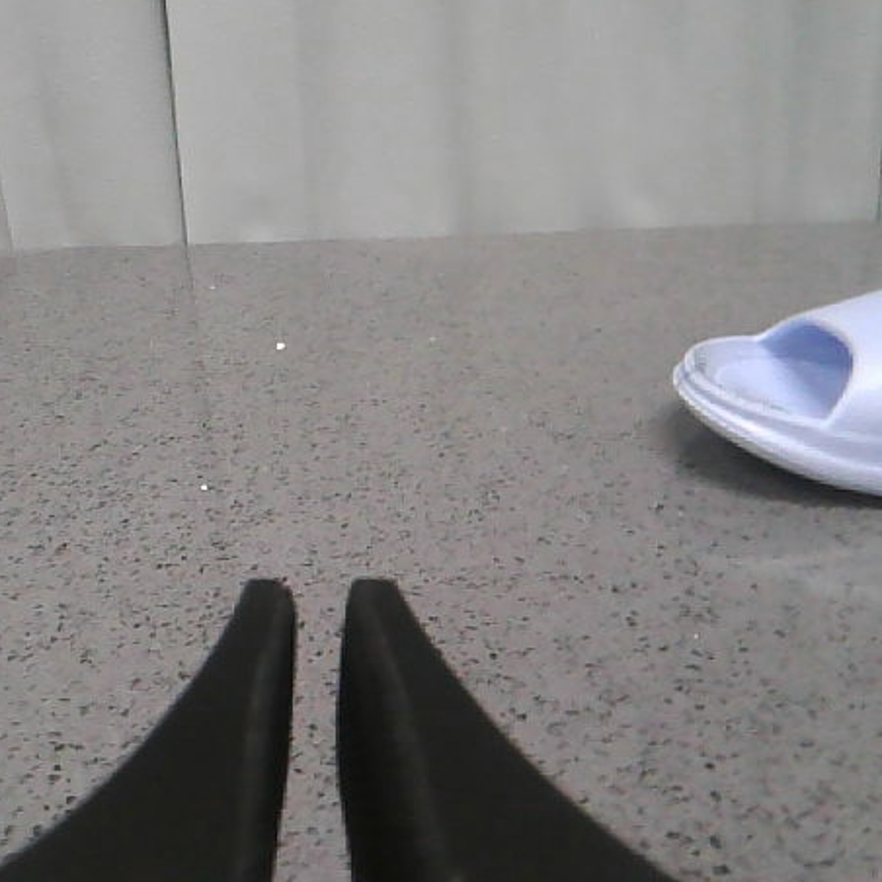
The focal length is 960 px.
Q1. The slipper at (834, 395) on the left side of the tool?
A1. no

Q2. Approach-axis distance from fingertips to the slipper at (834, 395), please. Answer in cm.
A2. 21 centimetres

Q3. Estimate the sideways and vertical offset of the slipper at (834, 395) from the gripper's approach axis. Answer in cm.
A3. right by 18 centimetres, down by 5 centimetres

